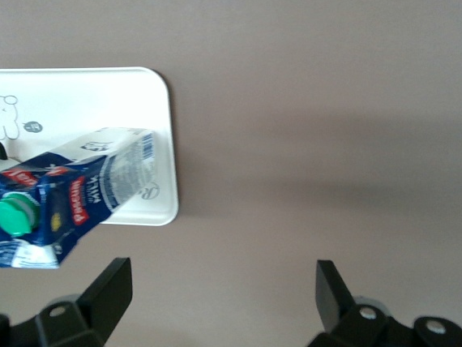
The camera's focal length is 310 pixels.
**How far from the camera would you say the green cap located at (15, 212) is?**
231 mm

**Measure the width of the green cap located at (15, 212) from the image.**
32 mm

